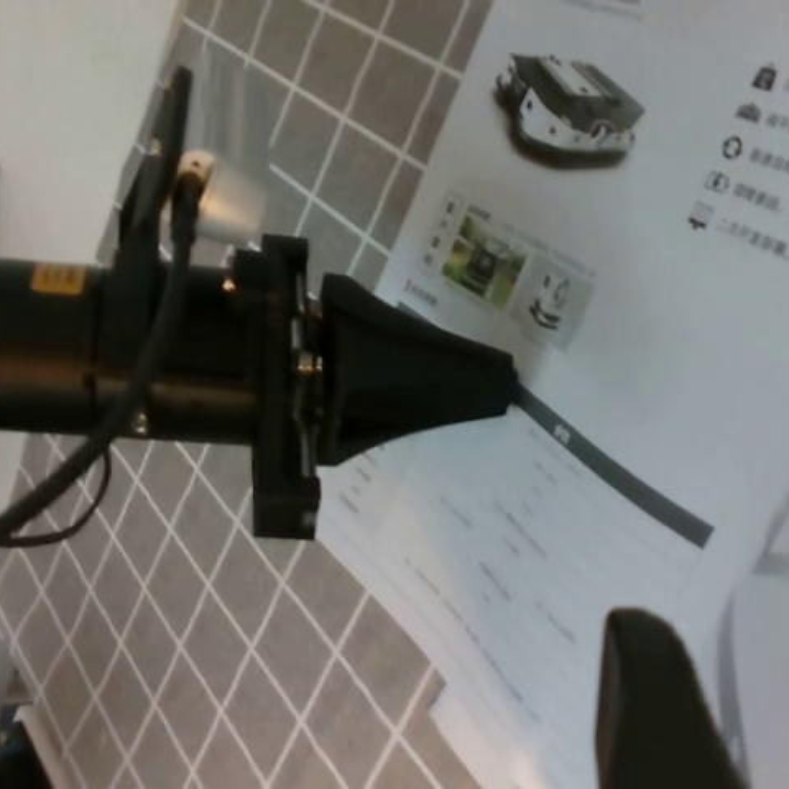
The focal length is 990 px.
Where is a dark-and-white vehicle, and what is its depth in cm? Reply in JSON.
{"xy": [567, 110], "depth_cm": 37.3}
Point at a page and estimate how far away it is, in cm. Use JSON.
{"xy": [666, 206], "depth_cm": 32.5}
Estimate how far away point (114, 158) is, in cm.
65.0
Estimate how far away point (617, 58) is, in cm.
35.7
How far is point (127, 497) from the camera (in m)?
0.57
